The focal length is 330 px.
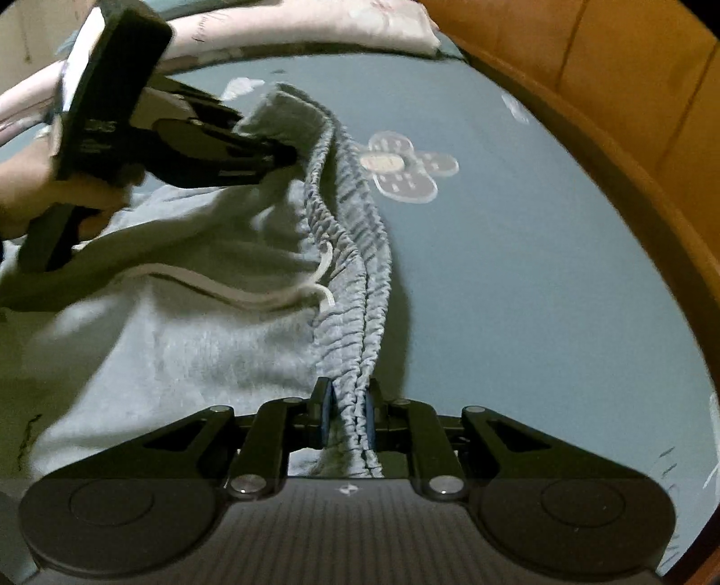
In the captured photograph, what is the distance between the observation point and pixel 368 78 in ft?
1.710

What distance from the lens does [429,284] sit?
0.779ft

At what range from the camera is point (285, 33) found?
2.000 feet

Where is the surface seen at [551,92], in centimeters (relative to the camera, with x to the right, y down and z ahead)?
(34.6, -36.9, 40.5)

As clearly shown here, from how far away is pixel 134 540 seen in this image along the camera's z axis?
3.5cm

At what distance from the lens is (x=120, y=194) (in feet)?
0.529

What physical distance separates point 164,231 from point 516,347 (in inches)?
10.00

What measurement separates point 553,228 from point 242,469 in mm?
335

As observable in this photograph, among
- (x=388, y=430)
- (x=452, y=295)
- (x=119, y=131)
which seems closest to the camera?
(x=388, y=430)

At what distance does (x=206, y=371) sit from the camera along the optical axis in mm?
164

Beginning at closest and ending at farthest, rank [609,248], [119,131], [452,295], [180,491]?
[180,491] → [119,131] → [452,295] → [609,248]

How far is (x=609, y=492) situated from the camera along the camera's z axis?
4.2 centimetres

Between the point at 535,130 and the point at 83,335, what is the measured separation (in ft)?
2.060

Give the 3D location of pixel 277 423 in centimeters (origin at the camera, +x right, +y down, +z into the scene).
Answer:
(-1.8, 2.9, 8.0)

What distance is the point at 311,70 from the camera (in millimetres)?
552

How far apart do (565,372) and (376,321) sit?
151 mm

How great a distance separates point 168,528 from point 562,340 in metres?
0.255

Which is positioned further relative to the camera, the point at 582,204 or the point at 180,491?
the point at 582,204

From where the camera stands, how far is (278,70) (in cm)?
55.8

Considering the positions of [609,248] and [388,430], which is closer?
[388,430]

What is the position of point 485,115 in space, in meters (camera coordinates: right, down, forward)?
(0.218, -0.309, 0.440)

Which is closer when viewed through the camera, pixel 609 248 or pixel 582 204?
pixel 609 248

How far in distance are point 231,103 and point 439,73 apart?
449 millimetres
